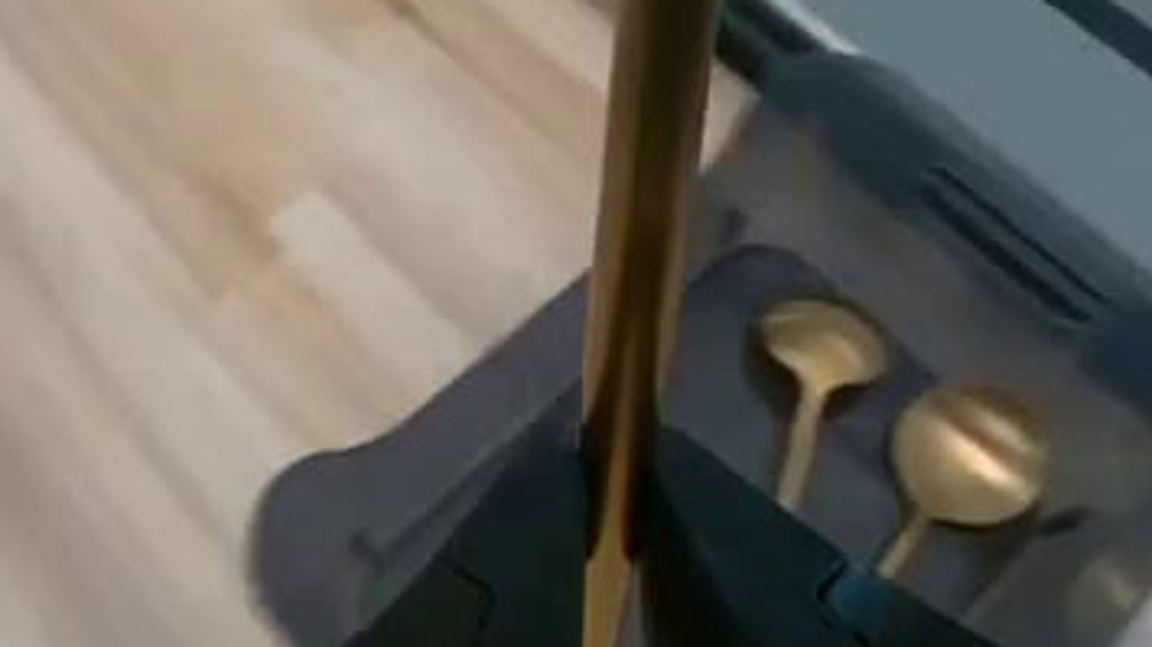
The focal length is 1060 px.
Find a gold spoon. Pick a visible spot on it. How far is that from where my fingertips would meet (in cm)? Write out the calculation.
Where the fingertips would meet: at (626, 466), depth ~ 10.9 cm
Gold spoon: at (968, 437), depth ~ 28.7 cm
Forward = object depth - fingertip depth = 28.7 - 10.9 = 17.8 cm
Right of the fingertips ~ 11.0 cm
Down from the fingertips ~ 2.3 cm
Total distance = sqrt(forward**2 + right**2 + down**2) = sqrt(17.8**2 + 11.0**2 + 2.3**2) = 21.1 cm
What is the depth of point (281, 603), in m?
0.213
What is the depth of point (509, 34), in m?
0.371
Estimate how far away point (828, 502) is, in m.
0.296
